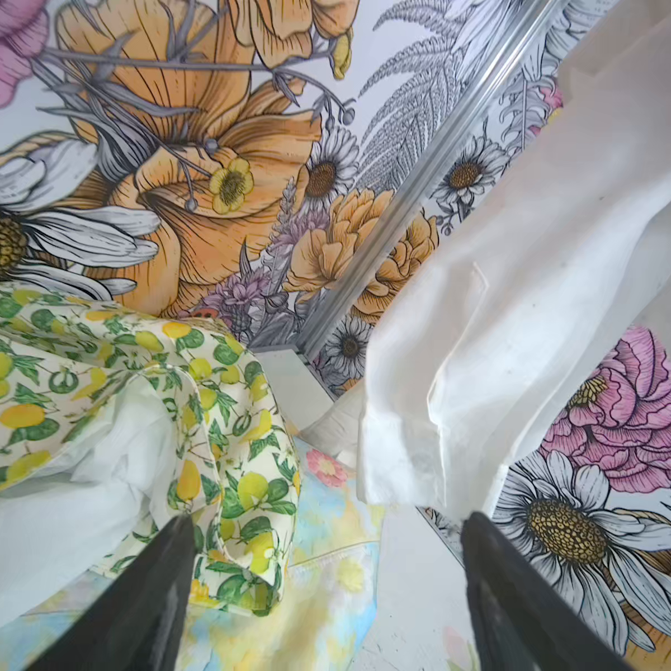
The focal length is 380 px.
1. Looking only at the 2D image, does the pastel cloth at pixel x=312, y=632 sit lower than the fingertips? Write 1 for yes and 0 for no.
1.
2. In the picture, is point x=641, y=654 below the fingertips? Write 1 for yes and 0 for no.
1.
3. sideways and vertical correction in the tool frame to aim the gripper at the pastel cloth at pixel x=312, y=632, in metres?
It's 0.011 metres to the left and 0.218 metres down in the gripper's frame.
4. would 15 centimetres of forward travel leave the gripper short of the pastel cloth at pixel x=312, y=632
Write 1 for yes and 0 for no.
0
